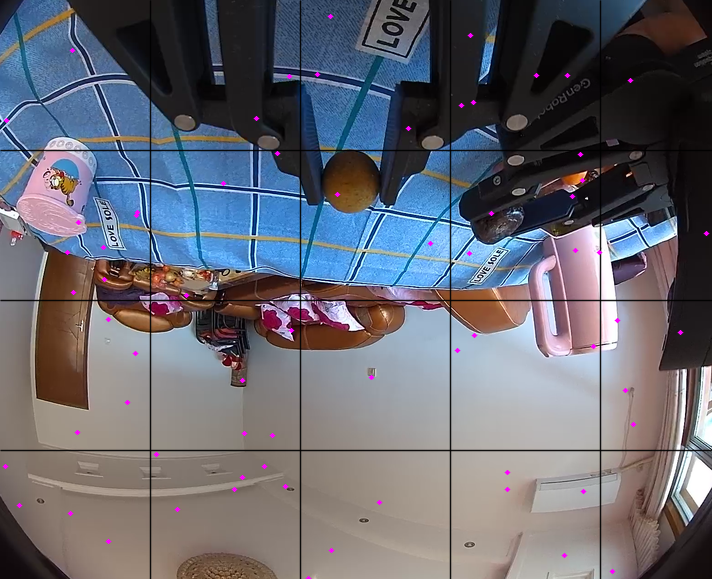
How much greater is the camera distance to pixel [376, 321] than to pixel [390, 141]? 244 cm
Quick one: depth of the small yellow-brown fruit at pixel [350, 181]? 10 cm
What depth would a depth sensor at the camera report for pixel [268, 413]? 375 cm
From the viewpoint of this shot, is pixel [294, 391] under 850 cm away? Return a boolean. true
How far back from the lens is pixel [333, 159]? 11 cm
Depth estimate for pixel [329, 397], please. 313 cm
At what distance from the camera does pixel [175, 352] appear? 340 cm
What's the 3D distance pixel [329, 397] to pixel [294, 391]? 61 cm
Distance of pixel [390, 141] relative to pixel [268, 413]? 433 cm
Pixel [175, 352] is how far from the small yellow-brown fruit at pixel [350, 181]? 432 cm
